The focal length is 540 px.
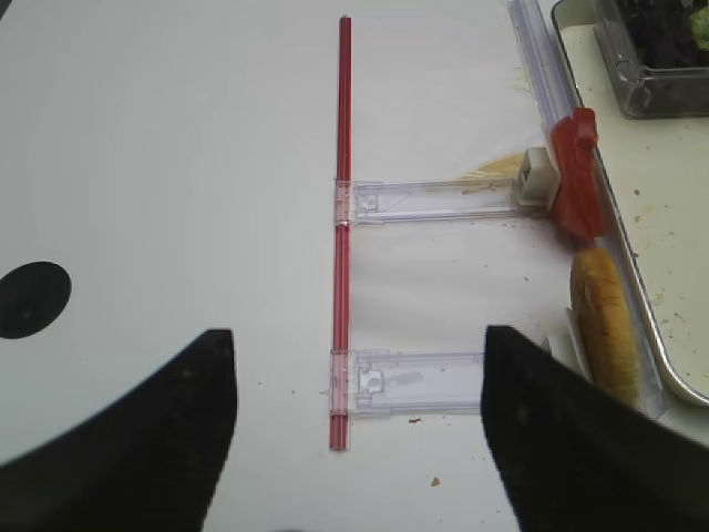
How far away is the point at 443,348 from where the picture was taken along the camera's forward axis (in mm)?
341

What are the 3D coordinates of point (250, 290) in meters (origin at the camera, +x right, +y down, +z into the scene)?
(-0.072, 0.035, 0.373)

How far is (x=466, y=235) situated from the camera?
38.4 cm

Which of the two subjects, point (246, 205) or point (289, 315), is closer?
point (289, 315)

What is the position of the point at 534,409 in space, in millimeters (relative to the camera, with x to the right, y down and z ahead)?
(30, 28, 90)

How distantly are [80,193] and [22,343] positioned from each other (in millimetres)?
126

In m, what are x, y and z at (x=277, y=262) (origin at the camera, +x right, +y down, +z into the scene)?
(-0.056, 0.015, 0.384)

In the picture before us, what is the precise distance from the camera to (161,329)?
36.3 cm

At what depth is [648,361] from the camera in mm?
325

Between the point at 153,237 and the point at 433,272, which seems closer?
the point at 433,272

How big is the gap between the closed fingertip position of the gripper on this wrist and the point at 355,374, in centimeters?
22.2

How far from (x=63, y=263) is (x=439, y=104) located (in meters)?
0.32

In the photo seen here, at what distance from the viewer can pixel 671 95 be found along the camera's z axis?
41.0 cm

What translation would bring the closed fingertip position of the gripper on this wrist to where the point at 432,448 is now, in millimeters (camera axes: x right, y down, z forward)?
(43, 90, 190)

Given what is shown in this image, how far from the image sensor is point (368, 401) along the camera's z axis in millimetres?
327

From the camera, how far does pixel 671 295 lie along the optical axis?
1.140 feet

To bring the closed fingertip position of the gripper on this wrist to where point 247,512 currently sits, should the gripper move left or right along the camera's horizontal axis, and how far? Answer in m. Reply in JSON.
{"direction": "left", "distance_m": 0.060}

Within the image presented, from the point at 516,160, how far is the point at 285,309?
0.687 ft

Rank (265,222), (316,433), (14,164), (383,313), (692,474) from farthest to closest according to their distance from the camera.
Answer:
(14,164), (265,222), (383,313), (316,433), (692,474)

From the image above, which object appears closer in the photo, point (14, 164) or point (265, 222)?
point (265, 222)

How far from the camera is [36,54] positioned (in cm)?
53.5

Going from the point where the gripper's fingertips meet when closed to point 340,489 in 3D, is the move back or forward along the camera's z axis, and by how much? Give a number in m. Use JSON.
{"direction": "forward", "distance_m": 0.181}

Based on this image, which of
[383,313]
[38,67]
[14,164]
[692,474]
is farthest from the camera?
[38,67]

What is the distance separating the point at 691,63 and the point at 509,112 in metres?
0.13

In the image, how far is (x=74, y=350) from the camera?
1.180 feet

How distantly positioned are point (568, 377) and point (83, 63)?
0.56 meters

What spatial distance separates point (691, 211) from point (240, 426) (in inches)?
13.13
